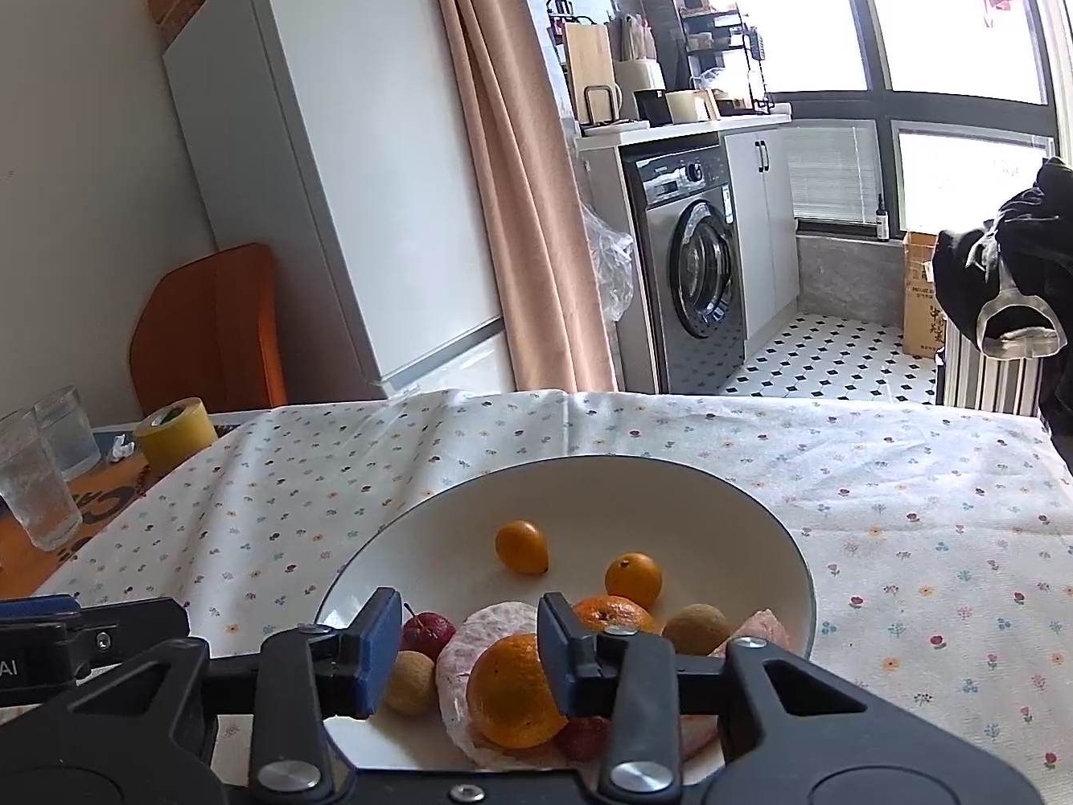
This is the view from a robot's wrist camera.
Between the small red fruit at (429, 630) and the washer at (683, 206), what's the distance?
Answer: 169.1 cm
For my lab report, what is the width of the smaller orange at (518, 544)?
Answer: 2.5 cm
quick check: the white fridge at (312, 71) or the smaller orange at (518, 544) closer to cam?
Answer: the smaller orange
What is the distance between the smaller orange at (518, 544) and the white ceramic bowl at (719, 547), measured point to point?
Answer: 9.5 cm
